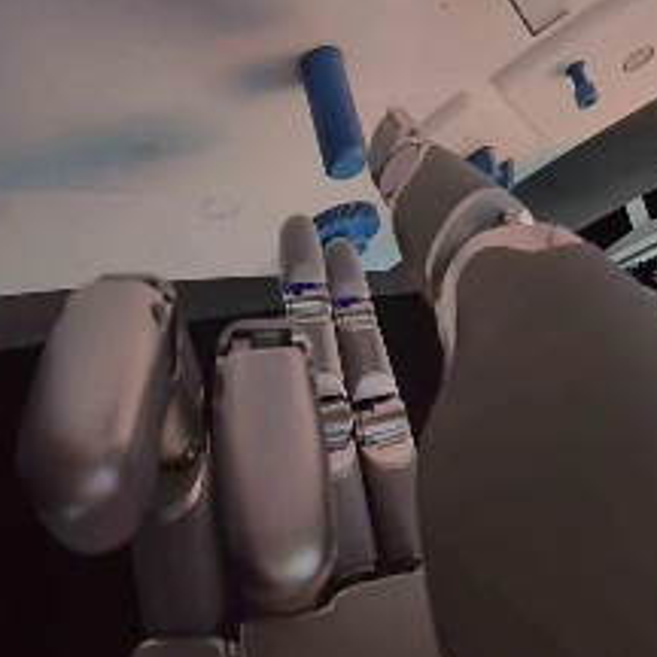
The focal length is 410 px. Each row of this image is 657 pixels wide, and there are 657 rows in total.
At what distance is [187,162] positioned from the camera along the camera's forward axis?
189 mm

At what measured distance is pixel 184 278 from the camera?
0.30m

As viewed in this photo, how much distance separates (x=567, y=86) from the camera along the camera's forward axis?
19.9cm

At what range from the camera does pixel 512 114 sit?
21.8 centimetres

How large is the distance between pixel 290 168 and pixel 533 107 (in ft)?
0.49

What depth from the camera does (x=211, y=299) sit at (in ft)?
1.31

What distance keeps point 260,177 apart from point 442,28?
0.374 ft

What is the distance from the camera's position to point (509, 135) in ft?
0.79

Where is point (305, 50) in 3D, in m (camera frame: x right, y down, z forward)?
(-0.013, -0.085, 0.147)

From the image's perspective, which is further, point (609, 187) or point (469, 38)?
point (609, 187)

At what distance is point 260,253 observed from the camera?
0.31 m

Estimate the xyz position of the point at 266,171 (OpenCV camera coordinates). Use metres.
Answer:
(-0.035, -0.067, 0.218)

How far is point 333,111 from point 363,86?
4.9 centimetres

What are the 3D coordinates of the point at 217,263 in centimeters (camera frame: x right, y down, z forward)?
(-8.1, -3.7, 29.7)

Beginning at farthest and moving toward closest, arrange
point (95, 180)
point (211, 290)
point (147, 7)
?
point (211, 290) > point (95, 180) > point (147, 7)

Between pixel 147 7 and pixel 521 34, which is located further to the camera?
pixel 521 34

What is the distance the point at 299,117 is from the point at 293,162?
0.111 ft

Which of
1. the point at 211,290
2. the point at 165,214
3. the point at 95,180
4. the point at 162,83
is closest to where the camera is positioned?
the point at 162,83

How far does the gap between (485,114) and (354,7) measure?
4.57 inches

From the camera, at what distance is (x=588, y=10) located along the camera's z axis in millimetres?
142

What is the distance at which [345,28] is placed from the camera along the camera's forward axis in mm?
142

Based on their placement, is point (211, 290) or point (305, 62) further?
point (211, 290)

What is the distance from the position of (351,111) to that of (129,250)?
170 millimetres
